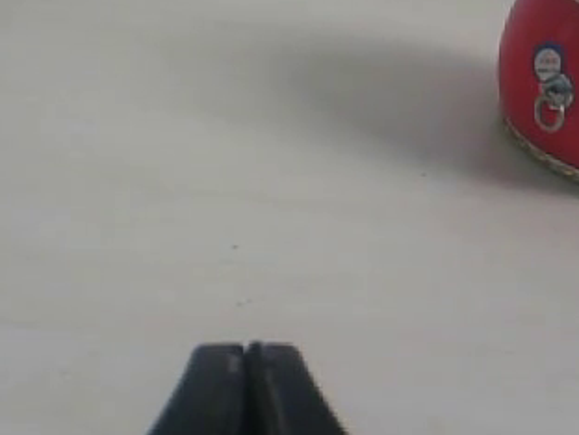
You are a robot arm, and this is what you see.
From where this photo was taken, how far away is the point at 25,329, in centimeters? roughly 35.1 cm
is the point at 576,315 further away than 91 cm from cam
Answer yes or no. no
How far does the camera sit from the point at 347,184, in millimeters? roughly 452 mm
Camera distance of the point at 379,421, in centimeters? roughly 34.0 cm
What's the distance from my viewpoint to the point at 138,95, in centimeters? roughly 49.3 cm
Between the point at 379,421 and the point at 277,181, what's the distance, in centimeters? roughly 14.7 cm
